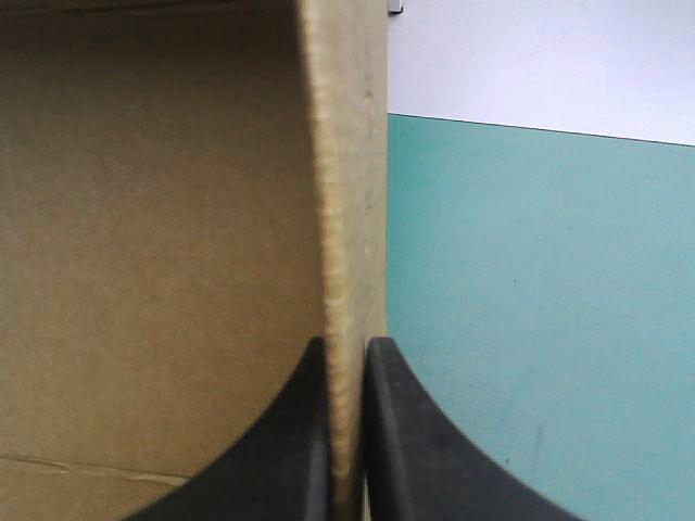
Checking: how far is the surface at (528, 154) from my camera right now? Report lengths in centimeters. Just the number.
=> 62.7
The surface at (422, 281) or the surface at (85, 201), farther from camera?
=> surface at (422, 281)
Estimate the distance between the camera and the surface at (331, 390). Report lengths in centimeters. Just the number.
=> 9.1
Let me know whether the surface at (391, 373) is farther from the camera than 7 cm. Reply YES or NO.
=> YES
Compare the depth of the surface at (672, 402) and the surface at (678, 243); which is closer to the camera?
=> surface at (672, 402)
Can you measure the surface at (678, 243) to the surface at (85, 201)? Report lengths in centimeters. Just the number.
=> 54.6
Roughly how far is the surface at (331, 390) from the surface at (422, 281) in the actual scene? Report lengths in centimeters. Just the number.
=> 47.7
